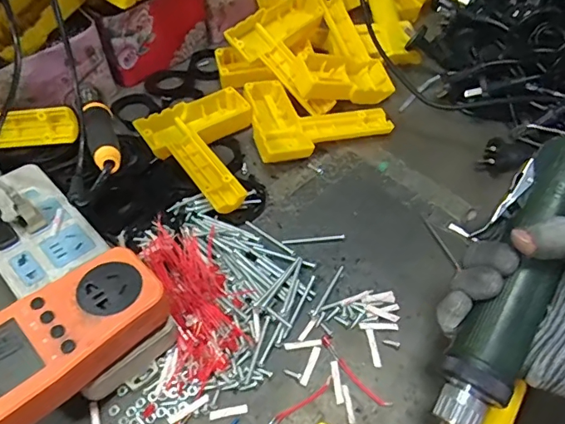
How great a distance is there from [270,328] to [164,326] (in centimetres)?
8.4

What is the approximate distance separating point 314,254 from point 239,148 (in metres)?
0.15

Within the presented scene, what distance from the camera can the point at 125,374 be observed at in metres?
0.33

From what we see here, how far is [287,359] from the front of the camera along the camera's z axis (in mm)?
362

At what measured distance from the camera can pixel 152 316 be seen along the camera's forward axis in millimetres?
323

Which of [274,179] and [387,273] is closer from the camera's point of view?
[387,273]

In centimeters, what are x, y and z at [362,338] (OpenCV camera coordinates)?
(6.3, 9.9, 37.4)

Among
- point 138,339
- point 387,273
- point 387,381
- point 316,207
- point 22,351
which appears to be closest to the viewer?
point 22,351

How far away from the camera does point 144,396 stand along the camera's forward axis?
1.114 feet

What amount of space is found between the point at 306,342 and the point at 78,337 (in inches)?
6.48

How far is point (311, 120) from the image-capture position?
50.4 cm

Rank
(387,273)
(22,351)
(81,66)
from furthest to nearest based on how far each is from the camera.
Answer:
(81,66) > (387,273) > (22,351)

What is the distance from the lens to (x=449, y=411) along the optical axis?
27.2cm

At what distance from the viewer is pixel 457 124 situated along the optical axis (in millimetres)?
542

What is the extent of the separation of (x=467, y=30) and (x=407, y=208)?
10.44 inches

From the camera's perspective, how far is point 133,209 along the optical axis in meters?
0.45

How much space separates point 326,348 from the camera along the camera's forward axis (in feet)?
1.21

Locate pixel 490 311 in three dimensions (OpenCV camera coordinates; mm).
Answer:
(126, 60, 287)

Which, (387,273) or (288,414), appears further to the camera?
(387,273)

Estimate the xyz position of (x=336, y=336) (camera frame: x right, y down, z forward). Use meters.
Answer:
(0.043, 0.098, 0.374)

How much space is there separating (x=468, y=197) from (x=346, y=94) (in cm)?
17.4

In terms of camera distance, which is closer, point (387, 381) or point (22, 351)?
point (22, 351)

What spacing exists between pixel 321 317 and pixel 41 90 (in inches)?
14.32
